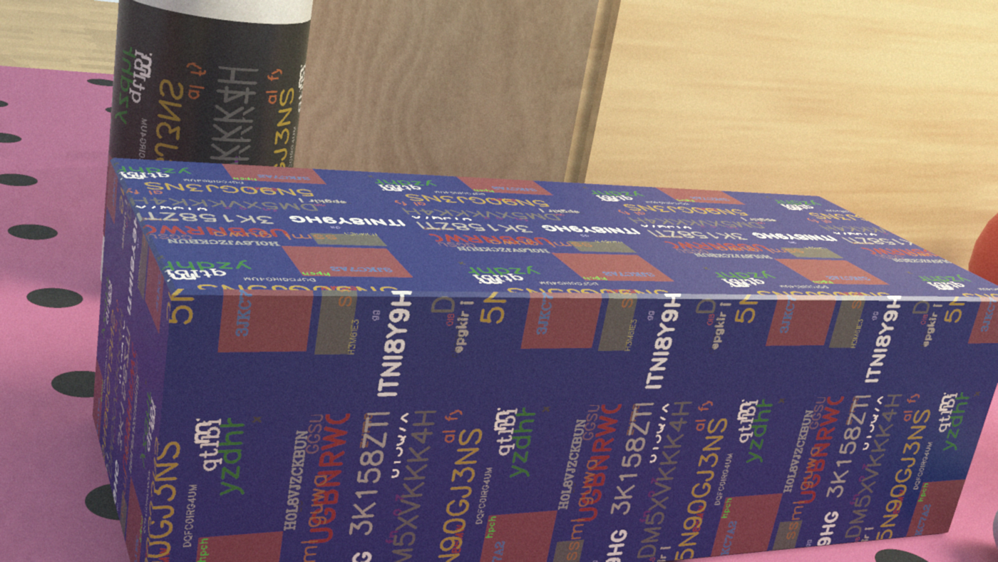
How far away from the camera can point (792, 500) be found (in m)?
0.30

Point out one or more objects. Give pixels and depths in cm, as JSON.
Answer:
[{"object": "box", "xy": [522, 369], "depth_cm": 25.0}]

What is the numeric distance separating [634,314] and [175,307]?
9.4cm

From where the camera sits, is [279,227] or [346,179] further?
[346,179]

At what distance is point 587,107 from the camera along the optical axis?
377 mm

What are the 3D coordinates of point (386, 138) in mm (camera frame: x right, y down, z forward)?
(-43, -55, 474)

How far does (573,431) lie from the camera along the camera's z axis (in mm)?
262

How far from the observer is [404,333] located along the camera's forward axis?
236 mm

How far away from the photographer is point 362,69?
0.49 m

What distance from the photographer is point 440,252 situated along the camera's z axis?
0.26 m

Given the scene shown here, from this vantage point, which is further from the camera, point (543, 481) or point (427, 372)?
point (543, 481)

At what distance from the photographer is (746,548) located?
29.6cm

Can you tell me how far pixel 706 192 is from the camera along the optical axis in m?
0.35

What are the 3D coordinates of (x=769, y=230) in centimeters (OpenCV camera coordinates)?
(7.1, -1.3, 32.3)

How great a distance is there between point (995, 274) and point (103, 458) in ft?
1.05

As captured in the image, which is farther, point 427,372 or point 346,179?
point 346,179

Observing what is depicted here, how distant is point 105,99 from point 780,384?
0.44m

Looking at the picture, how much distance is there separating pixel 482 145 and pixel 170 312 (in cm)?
21.6
